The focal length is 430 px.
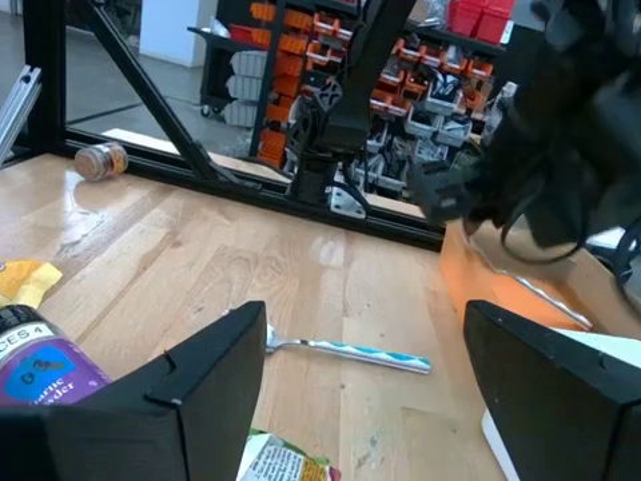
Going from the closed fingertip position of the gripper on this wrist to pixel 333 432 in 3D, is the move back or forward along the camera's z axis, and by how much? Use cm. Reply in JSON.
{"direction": "forward", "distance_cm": 17.4}

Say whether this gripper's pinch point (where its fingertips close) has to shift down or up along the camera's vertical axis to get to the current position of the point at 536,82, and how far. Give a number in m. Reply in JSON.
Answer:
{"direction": "up", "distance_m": 0.120}

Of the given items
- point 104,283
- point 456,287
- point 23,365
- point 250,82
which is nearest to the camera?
point 23,365

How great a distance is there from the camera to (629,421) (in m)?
0.06

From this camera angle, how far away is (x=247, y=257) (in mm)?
464

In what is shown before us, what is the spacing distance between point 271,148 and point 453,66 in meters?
1.14

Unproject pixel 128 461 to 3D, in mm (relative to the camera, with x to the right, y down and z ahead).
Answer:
(-21, 24, 46)

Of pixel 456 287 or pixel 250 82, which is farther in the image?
pixel 250 82

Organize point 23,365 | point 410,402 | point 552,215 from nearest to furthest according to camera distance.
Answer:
point 23,365
point 552,215
point 410,402

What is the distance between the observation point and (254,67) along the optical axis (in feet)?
8.15

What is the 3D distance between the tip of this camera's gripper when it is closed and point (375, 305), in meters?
0.34

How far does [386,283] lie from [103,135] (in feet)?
1.54

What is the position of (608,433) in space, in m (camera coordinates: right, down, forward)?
(0.040, 0.027, 0.059)

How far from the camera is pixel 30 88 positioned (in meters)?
0.52

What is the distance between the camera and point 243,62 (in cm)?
248.9

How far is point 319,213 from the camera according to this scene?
0.59 meters

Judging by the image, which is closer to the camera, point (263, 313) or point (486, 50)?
point (263, 313)

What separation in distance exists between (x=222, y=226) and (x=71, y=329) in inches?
9.03

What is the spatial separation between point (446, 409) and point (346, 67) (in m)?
0.38

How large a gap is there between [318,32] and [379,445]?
2.25 m

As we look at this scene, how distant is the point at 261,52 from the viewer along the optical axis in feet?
8.05

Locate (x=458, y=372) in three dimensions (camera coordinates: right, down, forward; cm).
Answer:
(12.1, 11.5, 37.2)

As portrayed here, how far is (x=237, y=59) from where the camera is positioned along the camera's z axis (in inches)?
97.77

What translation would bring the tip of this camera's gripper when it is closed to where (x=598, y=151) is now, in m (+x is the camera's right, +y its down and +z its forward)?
(0.145, -0.069, 0.129)

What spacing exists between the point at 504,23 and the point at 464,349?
6.319 feet

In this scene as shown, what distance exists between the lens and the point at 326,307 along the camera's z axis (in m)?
0.41
